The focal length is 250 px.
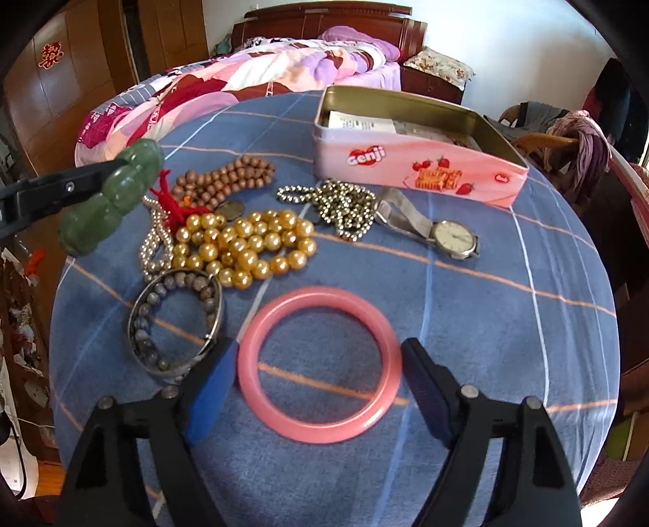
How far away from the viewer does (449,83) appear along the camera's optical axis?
4.084ft

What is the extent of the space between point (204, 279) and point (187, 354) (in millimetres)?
44

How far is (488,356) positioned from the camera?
0.361ft

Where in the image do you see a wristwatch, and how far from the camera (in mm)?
(450, 237), 149 mm

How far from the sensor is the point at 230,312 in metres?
0.129

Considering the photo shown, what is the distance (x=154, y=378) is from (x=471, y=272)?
20.1cm

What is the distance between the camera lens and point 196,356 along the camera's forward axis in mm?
110

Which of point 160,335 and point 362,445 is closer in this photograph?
point 362,445

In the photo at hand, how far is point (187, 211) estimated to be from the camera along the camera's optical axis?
153mm

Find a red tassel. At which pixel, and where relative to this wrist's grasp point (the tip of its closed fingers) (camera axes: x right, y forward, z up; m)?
(174, 202), offset (-0.100, 0.017, 0.088)

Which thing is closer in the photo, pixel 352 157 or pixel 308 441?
pixel 308 441

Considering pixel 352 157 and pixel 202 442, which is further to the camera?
pixel 352 157

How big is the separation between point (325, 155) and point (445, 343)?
0.498ft

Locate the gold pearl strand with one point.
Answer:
(248, 243)

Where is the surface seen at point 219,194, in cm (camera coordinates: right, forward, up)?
(-7.3, 17.0, 6.2)

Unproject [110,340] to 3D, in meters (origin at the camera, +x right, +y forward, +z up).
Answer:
(-0.127, 0.110, -0.039)

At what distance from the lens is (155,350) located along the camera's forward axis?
0.110 m

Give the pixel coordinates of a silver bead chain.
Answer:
(337, 202)

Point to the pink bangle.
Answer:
(320, 360)

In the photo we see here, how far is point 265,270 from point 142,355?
0.087 metres

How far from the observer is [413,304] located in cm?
13.1

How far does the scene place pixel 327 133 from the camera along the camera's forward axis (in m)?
0.158

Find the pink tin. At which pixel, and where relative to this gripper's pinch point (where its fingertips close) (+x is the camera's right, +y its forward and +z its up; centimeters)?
(417, 162), offset (7.6, 3.7, 12.5)
